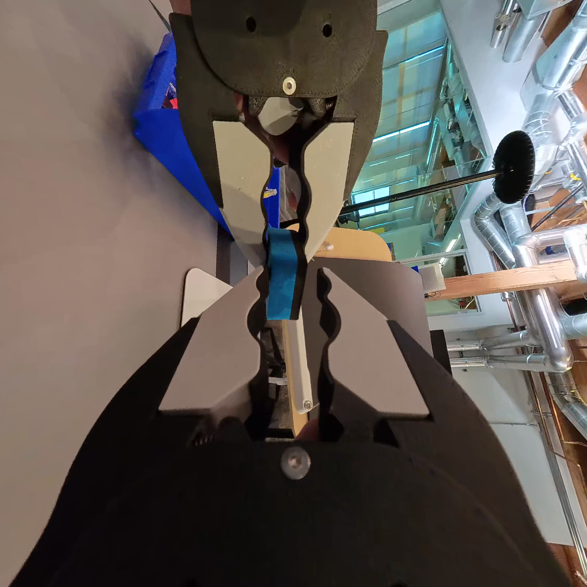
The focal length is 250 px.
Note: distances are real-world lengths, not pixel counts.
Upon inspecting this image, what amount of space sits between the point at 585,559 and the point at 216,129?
5.363m

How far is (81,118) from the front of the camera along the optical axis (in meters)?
0.274

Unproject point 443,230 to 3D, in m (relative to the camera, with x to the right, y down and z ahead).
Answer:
(3.040, -1.280, 4.992)

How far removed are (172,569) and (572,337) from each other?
341.5 cm

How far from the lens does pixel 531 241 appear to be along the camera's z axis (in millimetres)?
2472

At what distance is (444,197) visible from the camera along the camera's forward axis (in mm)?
4978

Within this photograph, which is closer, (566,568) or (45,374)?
(45,374)

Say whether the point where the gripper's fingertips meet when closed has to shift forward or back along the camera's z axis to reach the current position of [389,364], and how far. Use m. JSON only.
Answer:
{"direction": "back", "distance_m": 0.077}

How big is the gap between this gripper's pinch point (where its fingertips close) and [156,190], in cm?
32.3

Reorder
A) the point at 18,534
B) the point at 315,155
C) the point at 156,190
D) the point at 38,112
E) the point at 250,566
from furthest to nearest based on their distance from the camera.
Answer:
the point at 156,190, the point at 38,112, the point at 18,534, the point at 315,155, the point at 250,566

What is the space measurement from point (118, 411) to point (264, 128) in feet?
0.497

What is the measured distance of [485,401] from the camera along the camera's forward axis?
3658 millimetres

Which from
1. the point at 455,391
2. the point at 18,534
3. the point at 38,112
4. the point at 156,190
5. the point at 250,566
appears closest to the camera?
the point at 250,566

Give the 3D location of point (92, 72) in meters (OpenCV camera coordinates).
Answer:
(-0.240, -0.264, 0.294)

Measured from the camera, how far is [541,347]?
8.012 ft

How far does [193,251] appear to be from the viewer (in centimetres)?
42.2

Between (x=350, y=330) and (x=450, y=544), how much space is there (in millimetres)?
56

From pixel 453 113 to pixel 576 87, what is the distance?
223.2 centimetres

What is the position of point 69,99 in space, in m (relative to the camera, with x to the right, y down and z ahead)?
(-0.241, -0.209, 0.265)

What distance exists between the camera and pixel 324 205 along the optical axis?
148mm

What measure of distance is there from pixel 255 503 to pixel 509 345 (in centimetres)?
396.6

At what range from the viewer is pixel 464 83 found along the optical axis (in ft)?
10.039

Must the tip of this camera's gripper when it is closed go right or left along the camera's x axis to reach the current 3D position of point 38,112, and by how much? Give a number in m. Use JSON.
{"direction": "left", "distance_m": 0.246}

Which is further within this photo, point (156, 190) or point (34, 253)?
point (156, 190)

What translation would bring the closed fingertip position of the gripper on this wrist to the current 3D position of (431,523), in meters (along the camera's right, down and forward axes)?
(0.023, 0.054, -0.110)

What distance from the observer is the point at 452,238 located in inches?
167.28

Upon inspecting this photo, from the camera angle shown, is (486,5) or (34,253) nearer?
(34,253)
